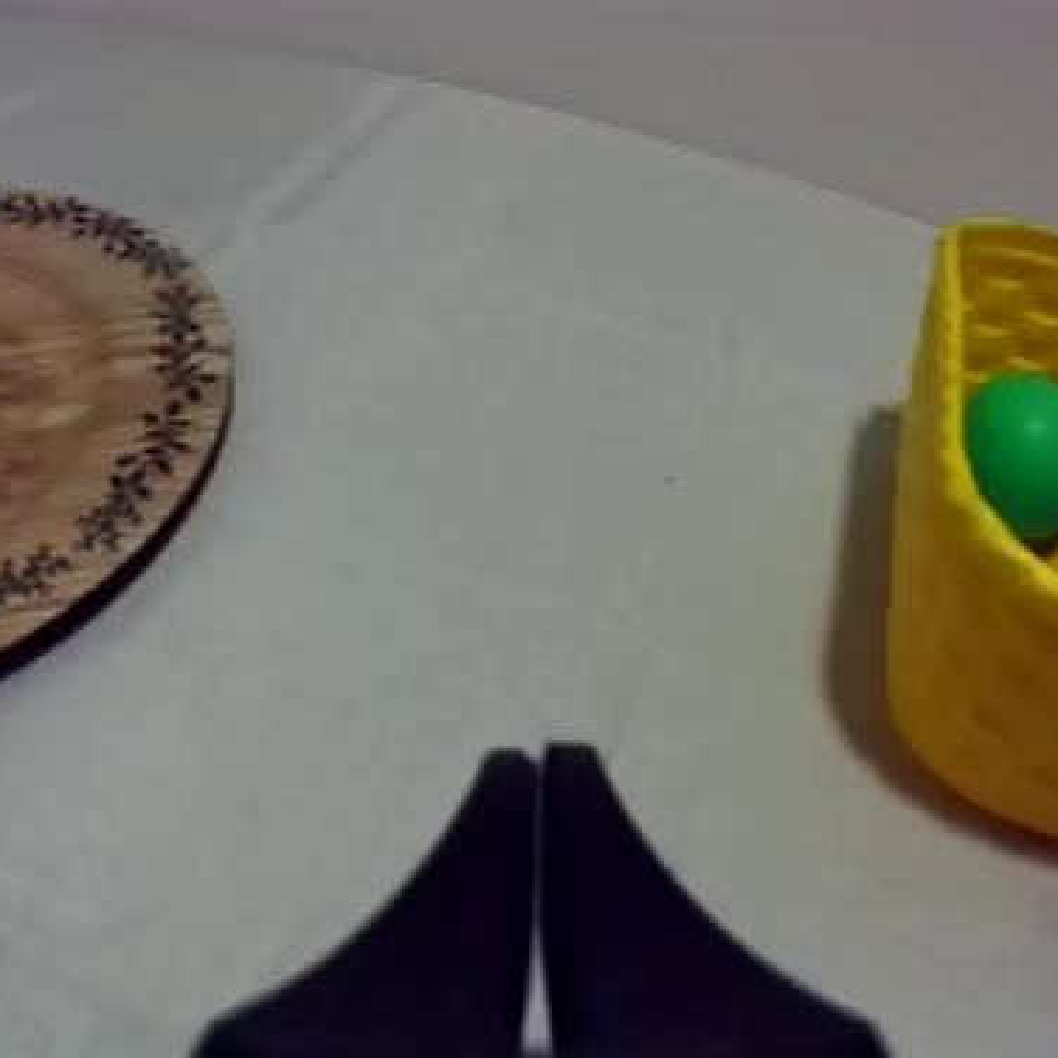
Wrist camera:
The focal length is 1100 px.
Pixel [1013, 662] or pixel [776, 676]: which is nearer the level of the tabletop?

Pixel [776, 676]

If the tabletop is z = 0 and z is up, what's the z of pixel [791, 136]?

~2.3 cm

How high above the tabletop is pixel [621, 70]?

~3.3 cm

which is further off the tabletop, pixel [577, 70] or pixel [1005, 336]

Pixel [1005, 336]

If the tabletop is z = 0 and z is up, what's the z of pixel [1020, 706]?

~6.2 cm

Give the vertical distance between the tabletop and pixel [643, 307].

~0.0 cm

